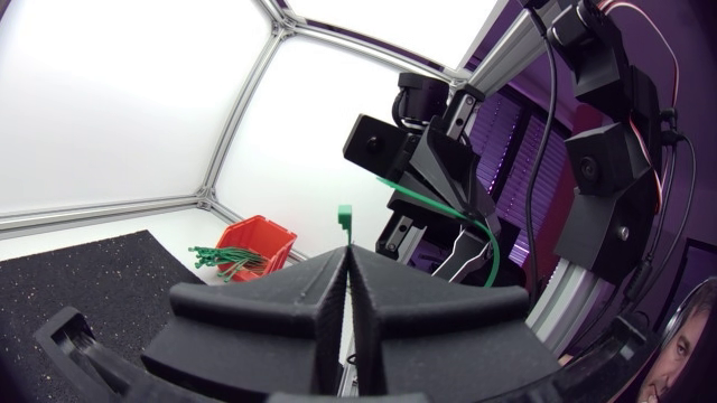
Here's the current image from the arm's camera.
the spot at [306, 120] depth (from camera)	834 millimeters
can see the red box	YES
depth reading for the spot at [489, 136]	2330 millimeters
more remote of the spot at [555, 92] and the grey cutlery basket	Not in the image
